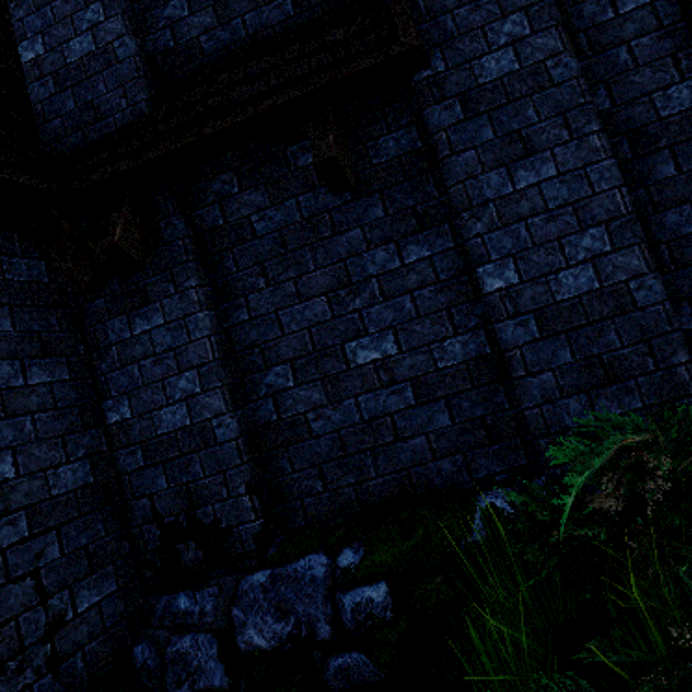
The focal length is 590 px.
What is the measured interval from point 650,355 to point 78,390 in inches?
156

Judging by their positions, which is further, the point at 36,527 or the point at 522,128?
the point at 36,527

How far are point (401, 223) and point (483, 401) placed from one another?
4.36 feet

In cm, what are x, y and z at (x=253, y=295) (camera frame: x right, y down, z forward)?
(-66, -39, 441)

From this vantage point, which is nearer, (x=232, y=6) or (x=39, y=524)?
(x=39, y=524)

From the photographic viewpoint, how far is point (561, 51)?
3453 millimetres

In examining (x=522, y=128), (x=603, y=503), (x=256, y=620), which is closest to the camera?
(x=603, y=503)

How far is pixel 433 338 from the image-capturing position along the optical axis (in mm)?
4003

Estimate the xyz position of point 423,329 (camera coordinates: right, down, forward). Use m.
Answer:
(0.55, -0.13, 4.02)

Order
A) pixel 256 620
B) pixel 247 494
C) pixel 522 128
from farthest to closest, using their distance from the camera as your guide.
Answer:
pixel 247 494 > pixel 256 620 > pixel 522 128

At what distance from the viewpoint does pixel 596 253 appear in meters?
3.45

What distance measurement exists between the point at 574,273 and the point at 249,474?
2539 mm

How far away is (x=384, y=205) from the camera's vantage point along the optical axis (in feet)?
13.4

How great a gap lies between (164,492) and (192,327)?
1.16 metres

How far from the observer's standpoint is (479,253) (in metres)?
3.67

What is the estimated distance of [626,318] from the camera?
11.2 ft

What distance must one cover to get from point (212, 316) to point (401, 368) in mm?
1420

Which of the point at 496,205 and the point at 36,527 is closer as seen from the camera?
the point at 496,205

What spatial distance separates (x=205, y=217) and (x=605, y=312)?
2.93 metres

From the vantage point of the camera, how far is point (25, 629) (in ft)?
12.5

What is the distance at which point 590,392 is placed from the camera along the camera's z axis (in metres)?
3.50

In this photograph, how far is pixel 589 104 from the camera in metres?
3.43

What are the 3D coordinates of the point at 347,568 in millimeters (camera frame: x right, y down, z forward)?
(37, 1327, 3808)
